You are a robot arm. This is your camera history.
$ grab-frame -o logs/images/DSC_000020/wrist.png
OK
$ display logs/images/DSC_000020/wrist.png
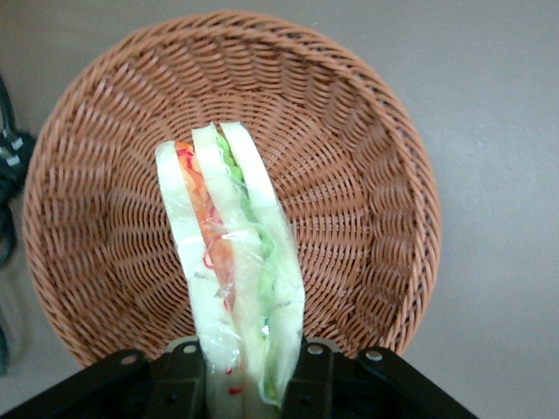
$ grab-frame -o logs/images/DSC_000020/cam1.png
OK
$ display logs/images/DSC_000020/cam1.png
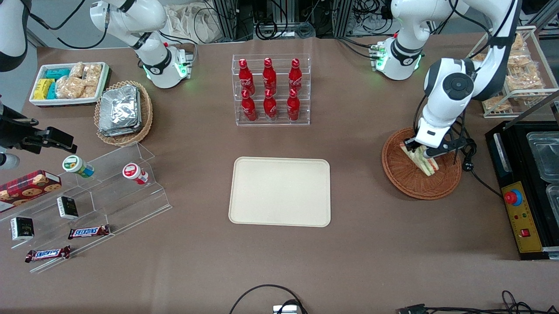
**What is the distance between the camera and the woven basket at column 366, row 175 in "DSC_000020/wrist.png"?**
0.253 metres.

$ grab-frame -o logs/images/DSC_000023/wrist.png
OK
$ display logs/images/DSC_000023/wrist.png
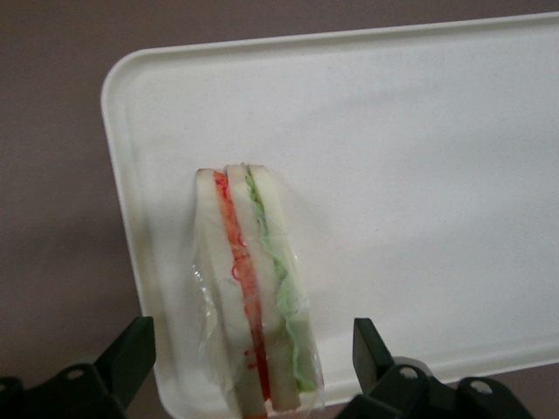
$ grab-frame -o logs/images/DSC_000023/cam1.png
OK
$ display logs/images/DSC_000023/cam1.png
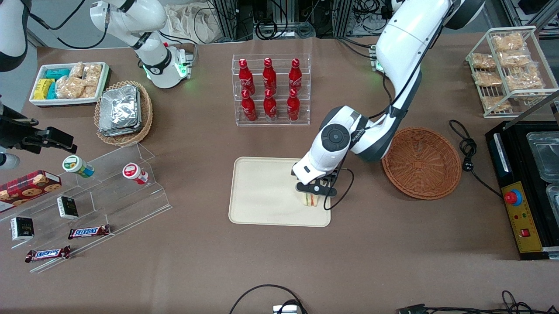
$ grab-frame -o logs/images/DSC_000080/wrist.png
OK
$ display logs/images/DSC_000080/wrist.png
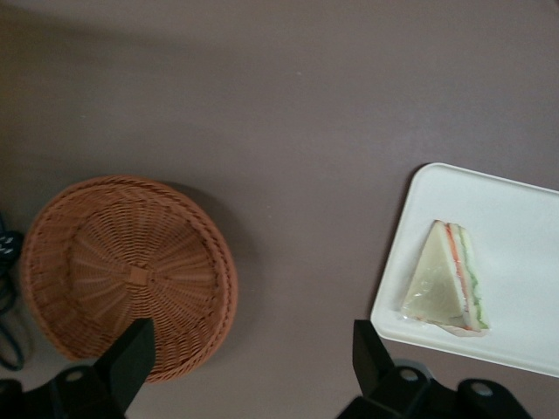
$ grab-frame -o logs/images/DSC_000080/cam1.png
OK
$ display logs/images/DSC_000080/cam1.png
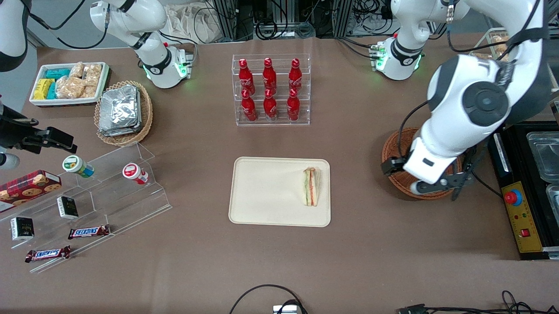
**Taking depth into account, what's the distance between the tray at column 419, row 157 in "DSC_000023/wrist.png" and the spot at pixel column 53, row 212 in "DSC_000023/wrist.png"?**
0.259 metres.

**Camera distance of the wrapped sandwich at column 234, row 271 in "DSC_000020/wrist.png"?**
0.132 metres.

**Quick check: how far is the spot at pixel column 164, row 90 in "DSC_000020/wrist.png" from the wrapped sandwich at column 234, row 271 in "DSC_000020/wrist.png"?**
0.184 metres.

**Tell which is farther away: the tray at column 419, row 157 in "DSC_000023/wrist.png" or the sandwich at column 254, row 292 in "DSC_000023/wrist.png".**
The tray.

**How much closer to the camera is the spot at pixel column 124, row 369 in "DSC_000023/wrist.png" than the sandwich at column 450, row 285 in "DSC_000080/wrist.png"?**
0.311 metres.

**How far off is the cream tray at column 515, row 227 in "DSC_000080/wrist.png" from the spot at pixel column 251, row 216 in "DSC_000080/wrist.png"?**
0.371 metres.

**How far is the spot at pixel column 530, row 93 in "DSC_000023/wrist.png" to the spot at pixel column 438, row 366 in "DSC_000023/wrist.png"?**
0.222 metres.

